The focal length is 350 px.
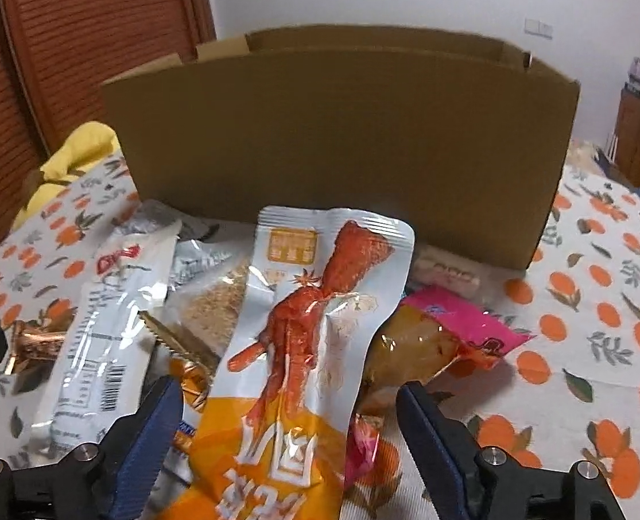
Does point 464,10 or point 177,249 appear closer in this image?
point 177,249

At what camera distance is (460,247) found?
8.31 inches

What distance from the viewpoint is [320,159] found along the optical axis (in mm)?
202

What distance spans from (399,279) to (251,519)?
0.105 meters

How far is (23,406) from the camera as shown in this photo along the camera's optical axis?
0.461 feet

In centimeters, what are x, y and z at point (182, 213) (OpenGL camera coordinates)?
(-10.8, 3.9, -26.4)

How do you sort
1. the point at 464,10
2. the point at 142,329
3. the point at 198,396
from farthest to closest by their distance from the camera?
1. the point at 464,10
2. the point at 142,329
3. the point at 198,396

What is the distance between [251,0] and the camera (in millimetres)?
1734

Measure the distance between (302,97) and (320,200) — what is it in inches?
2.69

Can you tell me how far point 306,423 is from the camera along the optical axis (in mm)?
111

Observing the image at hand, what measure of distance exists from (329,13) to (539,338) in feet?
7.043

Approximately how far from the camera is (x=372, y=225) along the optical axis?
147 mm

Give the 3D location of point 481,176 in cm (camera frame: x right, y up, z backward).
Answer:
(8.8, 4.6, -17.5)

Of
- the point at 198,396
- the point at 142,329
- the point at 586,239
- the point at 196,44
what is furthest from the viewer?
the point at 196,44

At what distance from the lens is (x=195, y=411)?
131mm

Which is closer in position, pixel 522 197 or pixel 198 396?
pixel 198 396

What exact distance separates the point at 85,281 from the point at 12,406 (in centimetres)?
11.0

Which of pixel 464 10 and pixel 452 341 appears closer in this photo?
pixel 452 341

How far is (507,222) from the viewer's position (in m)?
0.186

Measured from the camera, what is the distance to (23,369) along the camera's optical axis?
144mm

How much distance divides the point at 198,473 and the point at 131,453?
55 millimetres

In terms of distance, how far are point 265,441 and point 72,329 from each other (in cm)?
14.4

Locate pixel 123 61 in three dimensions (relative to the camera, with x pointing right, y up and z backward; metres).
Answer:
(-0.563, 0.612, -0.814)
